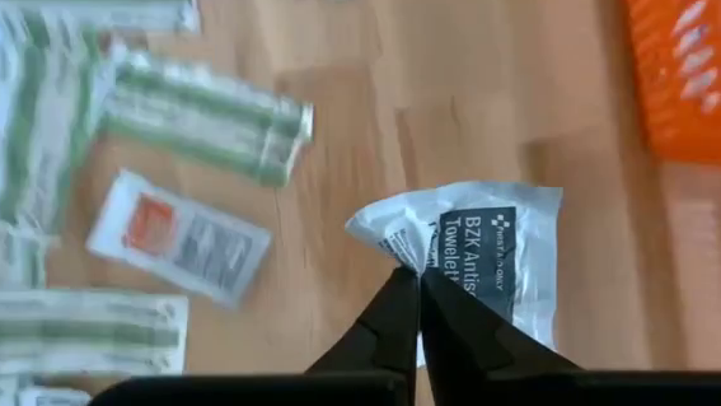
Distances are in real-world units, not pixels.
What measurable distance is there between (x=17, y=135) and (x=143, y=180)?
0.045 meters

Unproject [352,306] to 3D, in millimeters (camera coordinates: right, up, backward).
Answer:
(-3, -42, -168)

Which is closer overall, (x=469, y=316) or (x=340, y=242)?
(x=469, y=316)

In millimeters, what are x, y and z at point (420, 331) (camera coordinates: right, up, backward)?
(13, -28, -89)

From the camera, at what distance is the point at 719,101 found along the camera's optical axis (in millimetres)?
118

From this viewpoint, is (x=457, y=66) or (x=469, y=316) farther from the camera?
(x=457, y=66)

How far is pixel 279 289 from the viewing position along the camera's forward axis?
16.7 cm

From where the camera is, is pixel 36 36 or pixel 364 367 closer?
pixel 364 367

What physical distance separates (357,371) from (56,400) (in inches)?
6.66

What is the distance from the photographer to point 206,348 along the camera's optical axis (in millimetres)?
168

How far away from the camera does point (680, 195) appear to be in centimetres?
16.8

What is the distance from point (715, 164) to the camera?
0.126m

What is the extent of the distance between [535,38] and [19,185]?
0.672 ft

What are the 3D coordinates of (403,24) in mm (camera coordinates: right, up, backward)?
(17, 71, -164)

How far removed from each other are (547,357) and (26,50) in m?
0.196

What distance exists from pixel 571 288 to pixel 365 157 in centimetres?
10.3

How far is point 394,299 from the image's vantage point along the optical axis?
0.084m

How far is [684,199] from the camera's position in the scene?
0.550ft

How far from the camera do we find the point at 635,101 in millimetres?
166

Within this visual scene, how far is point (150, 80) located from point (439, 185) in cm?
11.9

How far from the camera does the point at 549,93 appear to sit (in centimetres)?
16.6
